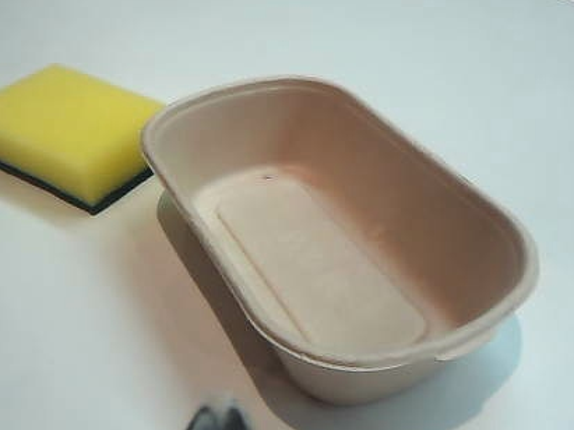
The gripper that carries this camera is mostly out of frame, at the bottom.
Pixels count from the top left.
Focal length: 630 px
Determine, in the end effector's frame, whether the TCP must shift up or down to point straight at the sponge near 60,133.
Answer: down
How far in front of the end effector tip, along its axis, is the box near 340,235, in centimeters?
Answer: 18.9cm
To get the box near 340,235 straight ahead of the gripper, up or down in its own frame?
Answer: down
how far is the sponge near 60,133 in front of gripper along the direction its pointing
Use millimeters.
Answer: 236mm
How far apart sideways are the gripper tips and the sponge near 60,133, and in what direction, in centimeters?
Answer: 11.0cm to the left
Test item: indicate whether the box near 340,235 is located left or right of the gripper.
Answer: right
